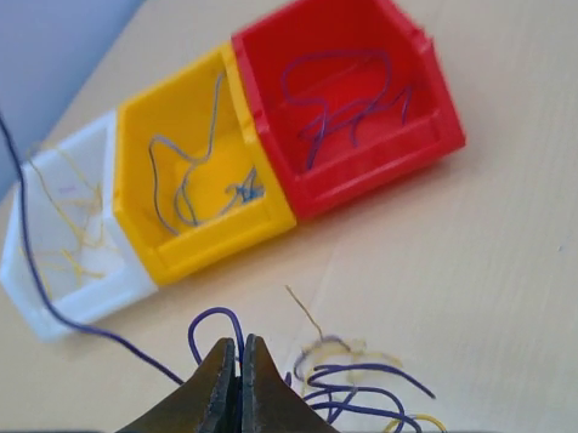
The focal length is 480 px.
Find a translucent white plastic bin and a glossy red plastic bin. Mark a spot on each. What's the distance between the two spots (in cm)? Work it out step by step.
Translucent white plastic bin: at (88, 297), depth ≈ 37.8 cm
Glossy red plastic bin: at (327, 49), depth ≈ 41.3 cm
Offset in the image plane ≈ 29.0 cm
Depth offset = 41.3 - 37.8 = 3.5 cm
Total distance = sqrt(offset in the image plane^2 + depth offset^2) = sqrt(29.0^2 + 3.5^2) = 29.2 cm
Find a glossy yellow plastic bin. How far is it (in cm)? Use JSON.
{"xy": [174, 109], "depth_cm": 43.2}
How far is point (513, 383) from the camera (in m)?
0.248
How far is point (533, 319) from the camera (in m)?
0.258
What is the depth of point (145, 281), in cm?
37.0
